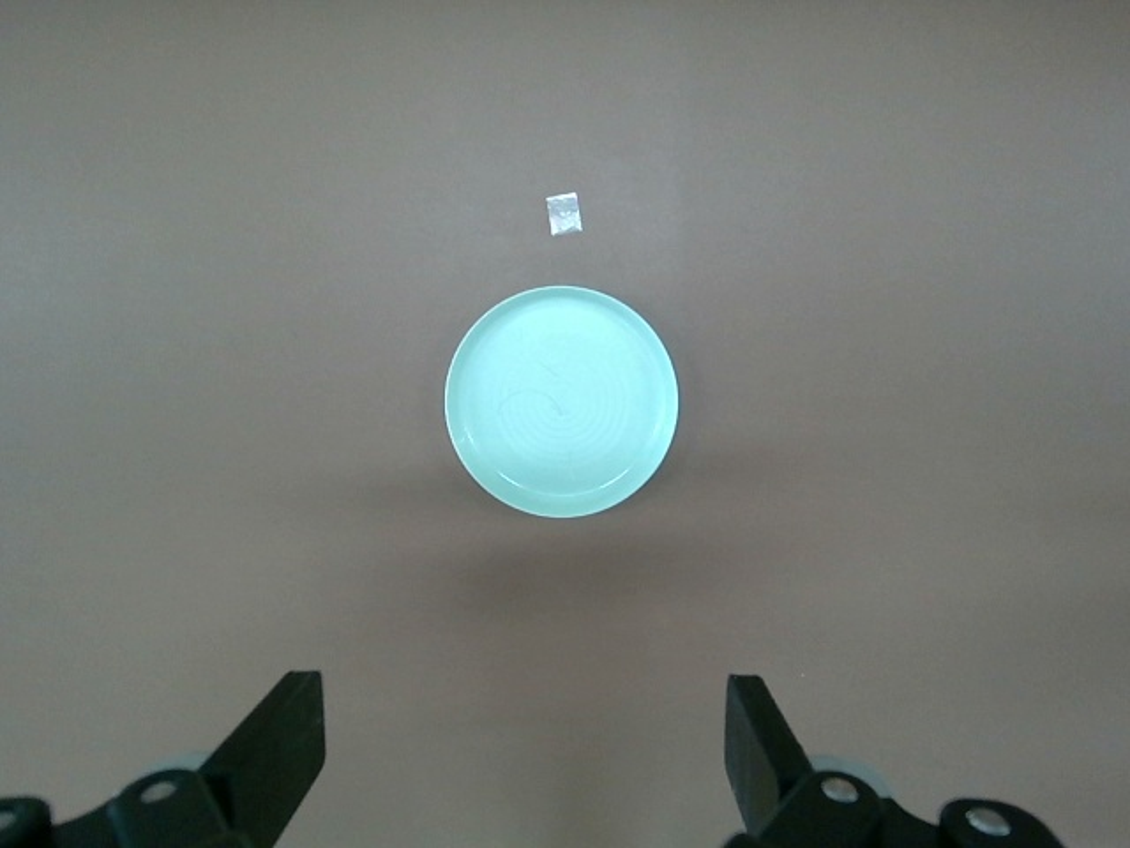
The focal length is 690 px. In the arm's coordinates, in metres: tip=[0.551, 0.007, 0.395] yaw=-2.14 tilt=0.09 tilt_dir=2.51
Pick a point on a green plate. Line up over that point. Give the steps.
Green plate: at (562, 389)
Spot straight below the gripper: (561, 420)
Offset right in the picture ≈ 0.002 m
Offset up in the picture ≈ 0.025 m
Picture right, in the arm's axes = (cos(yaw), sin(yaw)) = (cos(-2.14), sin(-2.14)) = (-0.539, -0.842)
Picture up, in the arm's axes = (-sin(yaw), cos(yaw)) = (0.842, -0.539)
Move = offset right · picture right + offset up · picture up = 0.002 · (-0.539, -0.842) + 0.025 · (0.842, -0.539) = (0.020, -0.015) m
Target = tip + move = (0.551, 0.007) + (0.020, -0.015) = (0.571, -0.008) m
Distance to move = √(0.020² + (-0.015)²) = 0.025 m
Already lined up (within 0.02 m)? 0.025 ≥ 0.02, so no
